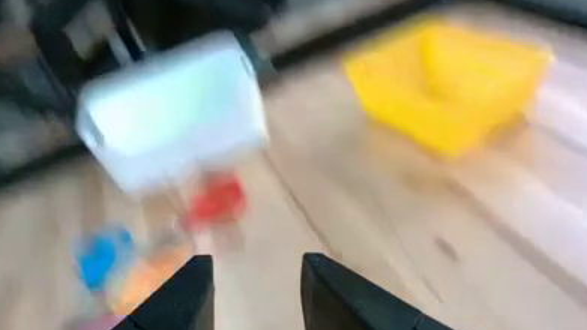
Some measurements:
Q: Estimate the distance between the camera and the spot at (167,305). (in inches)
A: 3.0
Q: Does the spot at (293,308) sit beyond the 6 inches mark from the camera?
A: yes
Q: What's the 3D distance the spot at (234,83) to the spot at (293,308), in inches?
A: 12.6
Q: Depth of the spot at (207,288) from the viewer, in inches?
A: 3.4
Q: Quick one: depth of the spot at (234,83), in inches?
A: 23.3
Q: how far away is the spot at (431,149) from the camera in this shot
(in inches)
A: 18.3
Q: If you measured straight from the spot at (20,225) to the spot at (167,305) with a ruler, what would you get, in inches?
A: 21.7
Q: From the camera, how far is the spot at (20,225), in inches?
A: 21.1
